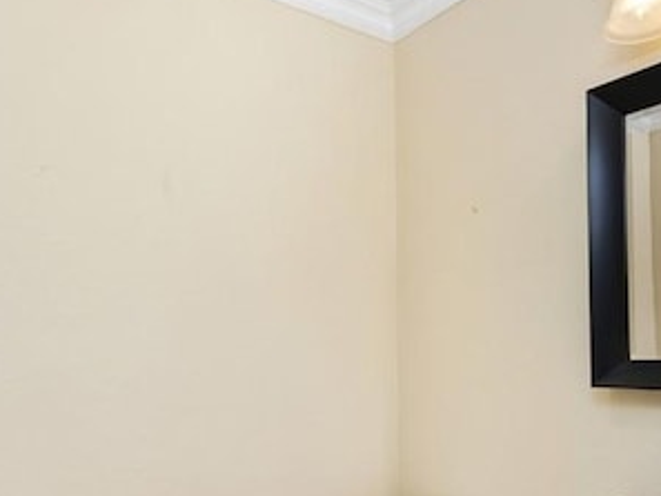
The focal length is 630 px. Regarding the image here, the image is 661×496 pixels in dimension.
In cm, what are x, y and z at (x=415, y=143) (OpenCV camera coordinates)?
(29, -34, 217)

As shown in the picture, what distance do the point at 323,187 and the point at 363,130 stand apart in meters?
0.27

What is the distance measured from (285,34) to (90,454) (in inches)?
52.8

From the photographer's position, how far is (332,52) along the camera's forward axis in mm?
2176

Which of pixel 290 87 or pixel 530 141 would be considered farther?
pixel 290 87

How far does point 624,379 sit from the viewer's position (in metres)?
1.36

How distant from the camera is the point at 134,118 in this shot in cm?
181

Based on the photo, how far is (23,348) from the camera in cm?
159

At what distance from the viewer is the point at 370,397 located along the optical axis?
2065 mm

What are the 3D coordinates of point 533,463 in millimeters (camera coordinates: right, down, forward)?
(545, 579, 1591)

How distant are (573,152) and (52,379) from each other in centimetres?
140

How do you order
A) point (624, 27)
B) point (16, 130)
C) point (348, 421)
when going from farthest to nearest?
point (348, 421) → point (16, 130) → point (624, 27)

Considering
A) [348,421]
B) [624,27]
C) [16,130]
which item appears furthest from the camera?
[348,421]

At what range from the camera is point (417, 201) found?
2.13 meters

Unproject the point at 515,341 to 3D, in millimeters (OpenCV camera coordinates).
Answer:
(517, 260, 1697)

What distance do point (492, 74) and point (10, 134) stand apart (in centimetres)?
126

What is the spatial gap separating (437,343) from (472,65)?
0.85 m

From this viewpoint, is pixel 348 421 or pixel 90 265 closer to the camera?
pixel 90 265

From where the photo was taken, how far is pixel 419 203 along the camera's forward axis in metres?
2.12

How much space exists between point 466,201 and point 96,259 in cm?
103

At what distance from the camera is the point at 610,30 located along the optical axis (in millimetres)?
1437

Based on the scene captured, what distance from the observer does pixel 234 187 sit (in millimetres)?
1927

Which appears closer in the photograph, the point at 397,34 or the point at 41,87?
the point at 41,87
